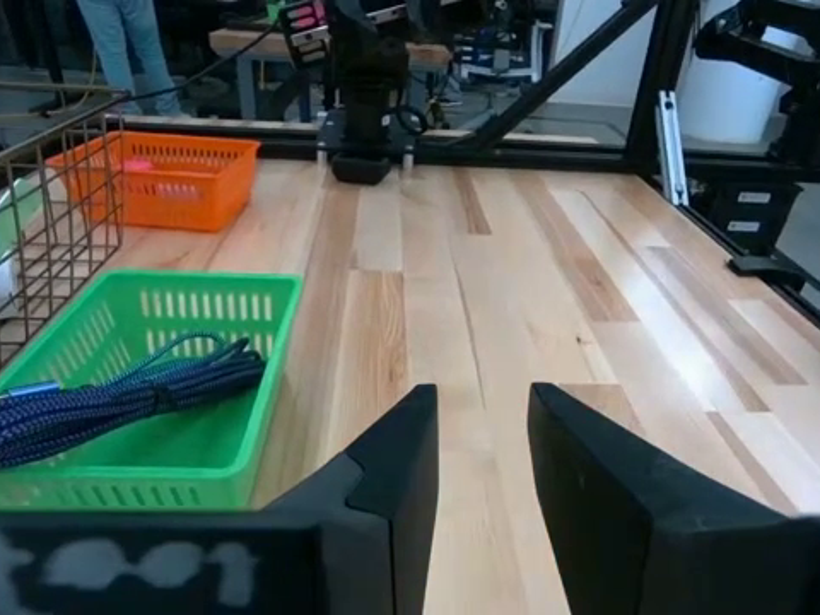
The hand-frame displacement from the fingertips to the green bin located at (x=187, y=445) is 14 centimetres left, 10 centimetres down and 14 centimetres forward.
